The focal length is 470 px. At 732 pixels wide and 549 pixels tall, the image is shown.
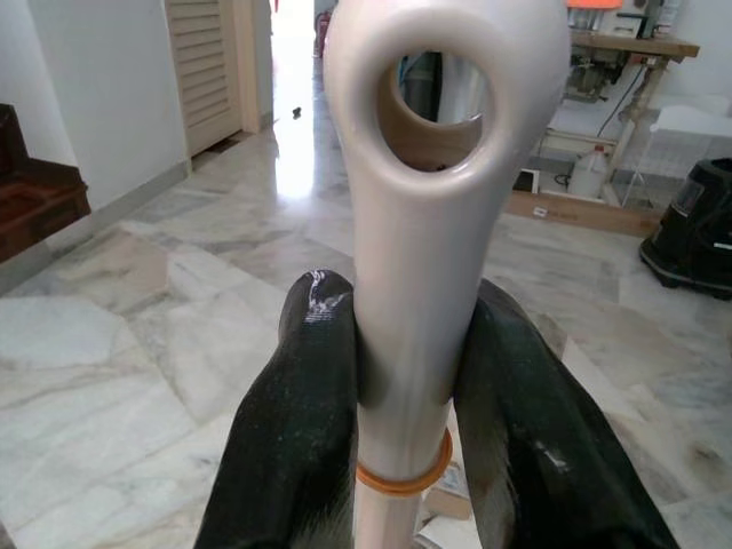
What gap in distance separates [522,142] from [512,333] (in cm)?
3.0

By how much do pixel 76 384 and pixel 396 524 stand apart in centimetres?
123.1

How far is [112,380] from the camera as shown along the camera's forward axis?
1130 mm

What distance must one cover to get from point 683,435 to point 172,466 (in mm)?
1167

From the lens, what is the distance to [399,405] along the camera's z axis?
0.087 metres

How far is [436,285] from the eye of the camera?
0.069 meters

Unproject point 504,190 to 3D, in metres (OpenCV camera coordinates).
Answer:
(0.019, -0.011, 0.064)

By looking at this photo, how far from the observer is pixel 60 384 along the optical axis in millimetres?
1107

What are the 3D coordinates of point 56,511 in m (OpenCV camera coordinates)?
(-0.586, 0.448, 0.877)

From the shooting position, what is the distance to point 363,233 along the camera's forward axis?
7.0 cm

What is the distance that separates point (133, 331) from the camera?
1276 millimetres

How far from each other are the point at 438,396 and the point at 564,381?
28 millimetres

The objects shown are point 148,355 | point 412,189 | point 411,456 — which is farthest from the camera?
point 148,355

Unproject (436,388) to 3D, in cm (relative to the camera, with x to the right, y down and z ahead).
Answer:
(1.2, 2.1, 8.6)

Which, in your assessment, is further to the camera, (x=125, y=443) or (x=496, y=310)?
(x=125, y=443)

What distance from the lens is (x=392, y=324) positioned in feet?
0.244

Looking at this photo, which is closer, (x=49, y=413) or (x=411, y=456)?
(x=411, y=456)

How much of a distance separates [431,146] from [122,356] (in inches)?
51.84

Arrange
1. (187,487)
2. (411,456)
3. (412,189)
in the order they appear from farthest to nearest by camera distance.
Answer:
1. (187,487)
2. (411,456)
3. (412,189)

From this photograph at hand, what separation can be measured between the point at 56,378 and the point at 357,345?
1305 mm

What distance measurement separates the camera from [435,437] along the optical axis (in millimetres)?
99

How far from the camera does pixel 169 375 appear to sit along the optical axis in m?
1.152

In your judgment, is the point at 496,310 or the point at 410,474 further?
the point at 410,474
